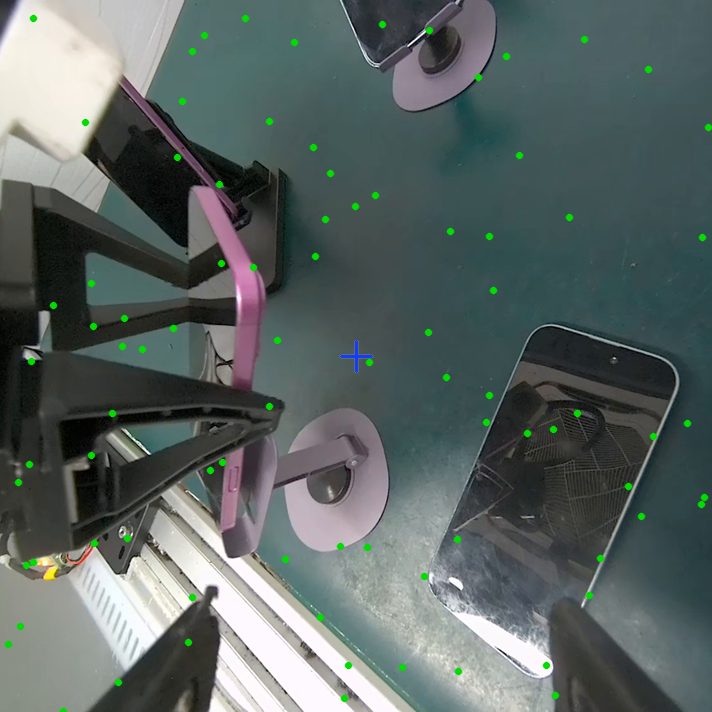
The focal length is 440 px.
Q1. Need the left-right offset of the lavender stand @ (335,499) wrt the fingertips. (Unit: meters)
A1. 0.027 m left

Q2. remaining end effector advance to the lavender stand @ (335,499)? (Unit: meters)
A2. ~0.153 m

